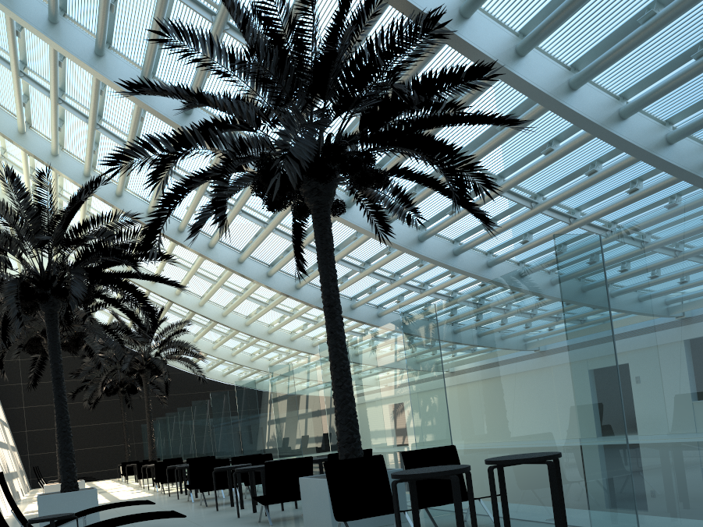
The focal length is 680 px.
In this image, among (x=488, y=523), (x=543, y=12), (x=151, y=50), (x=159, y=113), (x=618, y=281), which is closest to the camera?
(x=618, y=281)

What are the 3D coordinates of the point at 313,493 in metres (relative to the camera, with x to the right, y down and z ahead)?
(-0.46, 2.77, 7.92)

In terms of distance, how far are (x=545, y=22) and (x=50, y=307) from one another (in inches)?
373

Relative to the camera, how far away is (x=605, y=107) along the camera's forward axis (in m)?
10.7

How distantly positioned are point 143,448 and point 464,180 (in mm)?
32055

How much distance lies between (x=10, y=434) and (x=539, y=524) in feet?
104

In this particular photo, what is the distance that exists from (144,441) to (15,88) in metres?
20.8

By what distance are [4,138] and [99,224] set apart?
9.99m

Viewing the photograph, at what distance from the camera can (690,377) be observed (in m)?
5.26

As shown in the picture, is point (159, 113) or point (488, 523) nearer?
point (488, 523)

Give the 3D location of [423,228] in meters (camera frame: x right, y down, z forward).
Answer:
(1.67, -0.77, 16.35)

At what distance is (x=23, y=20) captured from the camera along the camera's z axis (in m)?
13.9

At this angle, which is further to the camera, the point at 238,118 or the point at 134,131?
the point at 134,131

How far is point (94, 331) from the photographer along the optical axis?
1798 cm

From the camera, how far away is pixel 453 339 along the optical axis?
8.30 m

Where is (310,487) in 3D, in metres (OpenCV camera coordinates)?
(-0.50, 2.72, 8.00)

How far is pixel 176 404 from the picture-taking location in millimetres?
36841

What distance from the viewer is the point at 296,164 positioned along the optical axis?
716 cm

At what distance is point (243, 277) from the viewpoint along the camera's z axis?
819 inches

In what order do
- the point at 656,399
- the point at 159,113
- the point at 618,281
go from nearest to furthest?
the point at 656,399
the point at 618,281
the point at 159,113

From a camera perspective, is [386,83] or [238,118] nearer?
[386,83]

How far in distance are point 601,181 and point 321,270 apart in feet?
22.2

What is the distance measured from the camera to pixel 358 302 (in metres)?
21.2
